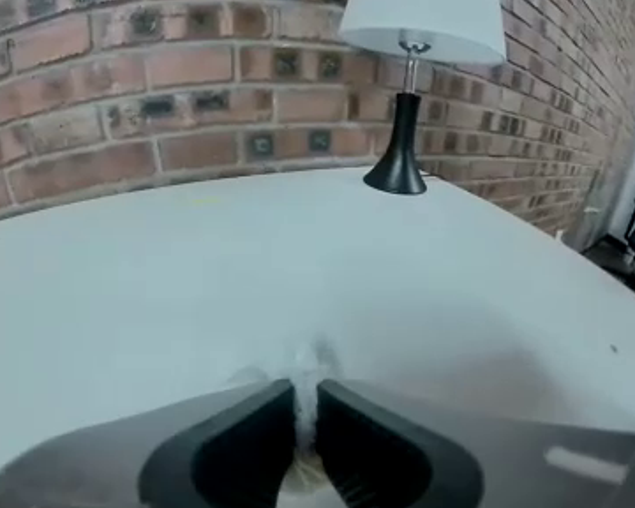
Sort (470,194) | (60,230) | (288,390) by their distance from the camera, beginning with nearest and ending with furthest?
(288,390) < (60,230) < (470,194)

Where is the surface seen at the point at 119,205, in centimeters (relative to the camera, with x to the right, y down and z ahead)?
(-26.2, -6.4, 29.6)

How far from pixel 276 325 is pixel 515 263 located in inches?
9.30

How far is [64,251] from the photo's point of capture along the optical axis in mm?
204

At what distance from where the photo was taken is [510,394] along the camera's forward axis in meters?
0.122

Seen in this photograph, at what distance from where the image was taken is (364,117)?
431 mm

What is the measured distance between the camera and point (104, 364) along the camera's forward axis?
4.71 inches

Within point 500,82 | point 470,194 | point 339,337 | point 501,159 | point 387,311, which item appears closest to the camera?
point 339,337

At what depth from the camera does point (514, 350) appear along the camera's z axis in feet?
0.486

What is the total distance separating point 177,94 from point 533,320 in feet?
1.509

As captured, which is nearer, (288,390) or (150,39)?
(288,390)

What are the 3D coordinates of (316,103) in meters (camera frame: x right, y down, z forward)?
(0.001, -0.238, 0.387)

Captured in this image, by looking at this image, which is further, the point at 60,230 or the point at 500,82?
the point at 500,82

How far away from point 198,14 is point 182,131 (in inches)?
6.34

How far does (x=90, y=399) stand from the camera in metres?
0.101

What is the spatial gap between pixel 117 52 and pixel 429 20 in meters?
0.368

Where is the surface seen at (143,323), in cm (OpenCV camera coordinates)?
(-11.1, 4.6, 14.8)

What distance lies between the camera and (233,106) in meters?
0.341

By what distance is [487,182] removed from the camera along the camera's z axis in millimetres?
668

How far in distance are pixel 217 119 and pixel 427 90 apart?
393 millimetres

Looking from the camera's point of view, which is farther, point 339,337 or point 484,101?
point 484,101

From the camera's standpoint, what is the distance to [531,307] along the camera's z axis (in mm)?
181

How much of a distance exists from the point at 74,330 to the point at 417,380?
214mm
